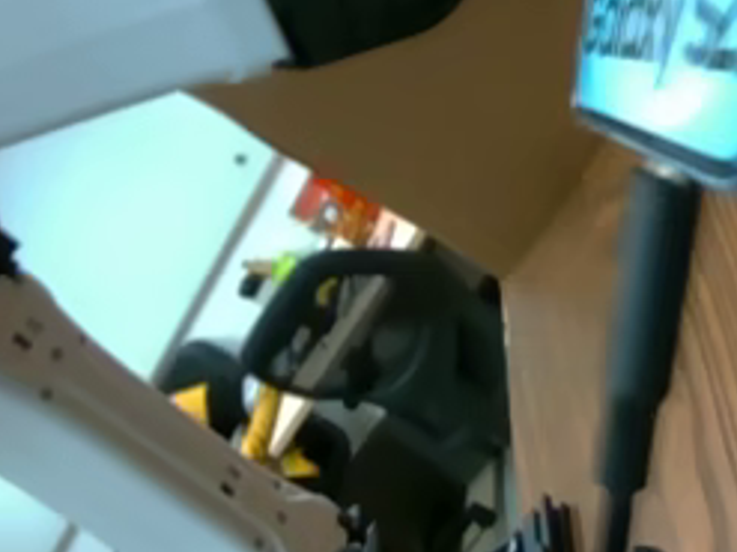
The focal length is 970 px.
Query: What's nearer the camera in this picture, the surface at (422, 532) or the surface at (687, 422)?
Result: surface at (687, 422)
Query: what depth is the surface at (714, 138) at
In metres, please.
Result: 0.07
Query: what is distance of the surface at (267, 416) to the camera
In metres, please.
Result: 2.26
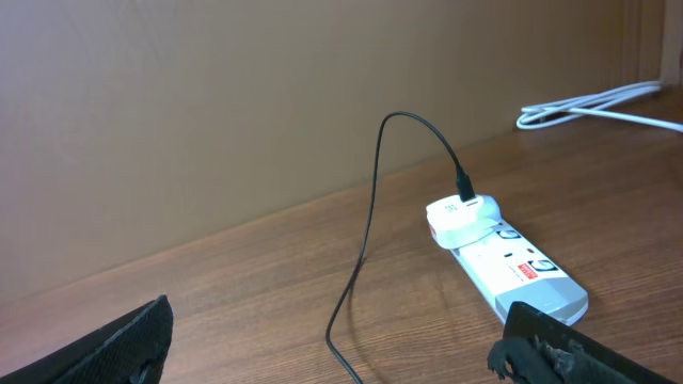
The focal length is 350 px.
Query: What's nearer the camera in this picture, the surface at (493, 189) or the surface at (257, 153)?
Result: surface at (493, 189)
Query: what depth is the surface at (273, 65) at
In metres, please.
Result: 0.54
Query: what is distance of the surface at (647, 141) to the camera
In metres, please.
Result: 0.43
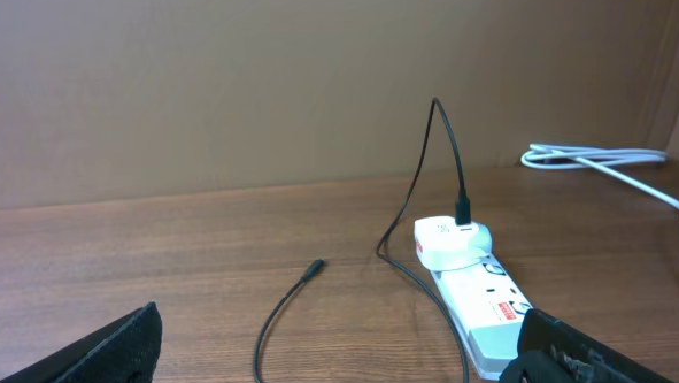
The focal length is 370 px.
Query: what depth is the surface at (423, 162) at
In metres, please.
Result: 0.62
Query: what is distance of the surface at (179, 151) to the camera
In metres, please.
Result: 0.61
